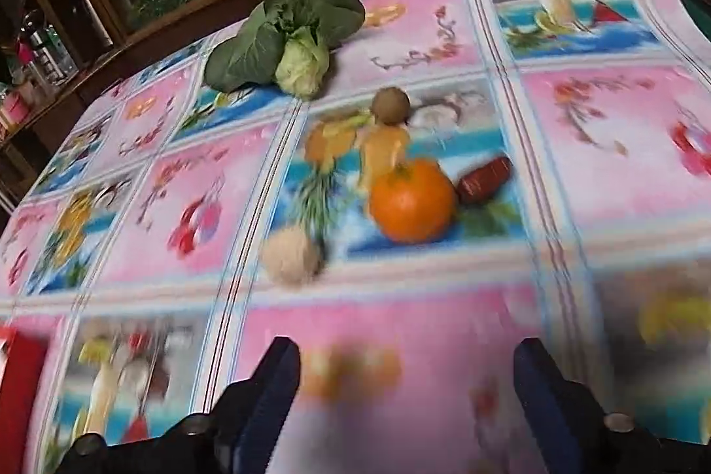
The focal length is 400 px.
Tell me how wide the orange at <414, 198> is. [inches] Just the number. 1.4
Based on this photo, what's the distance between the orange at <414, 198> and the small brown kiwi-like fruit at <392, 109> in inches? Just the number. 3.5
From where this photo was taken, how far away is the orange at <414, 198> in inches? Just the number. 6.2
